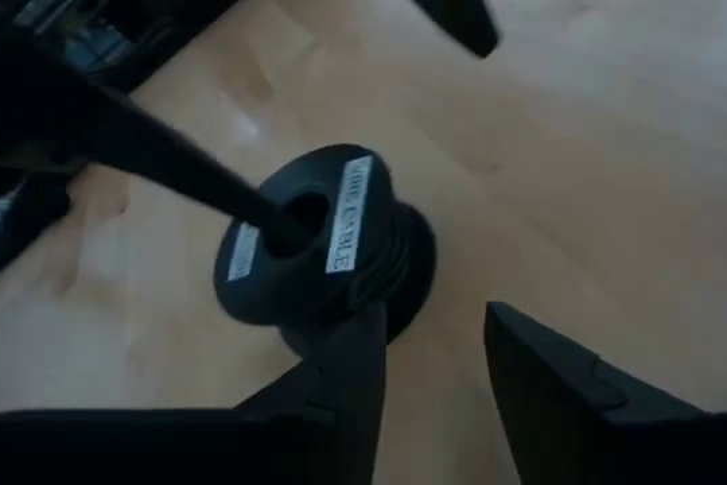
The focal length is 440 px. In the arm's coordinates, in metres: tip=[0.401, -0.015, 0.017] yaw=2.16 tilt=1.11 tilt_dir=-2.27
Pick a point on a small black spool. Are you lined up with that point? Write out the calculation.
Small black spool: at (319, 243)
Spot straight below the gripper: (463, 348)
Offset right in the image ≈ -0.026 m
Offset up in the image ≈ 0.024 m
Image right, in the arm's axes = (cos(yaw), sin(yaw)) = (cos(2.16), sin(2.16)) = (-0.556, 0.831)
Image up, in the arm's axes = (-sin(yaw), cos(yaw)) = (-0.831, -0.556)
Move = offset right × image right + offset up × image up = -0.026 × (-0.556, 0.831) + 0.024 × (-0.831, -0.556) = (-0.005, -0.035) m
New position = tip + move = (0.401, -0.015) + (-0.005, -0.035) = (0.396, -0.050) m
Distance to move = √((-0.005)² + (-0.035)²) = 0.035 m
Lined up (within 0.02 m)? 0.035 ≥ 0.02, so no
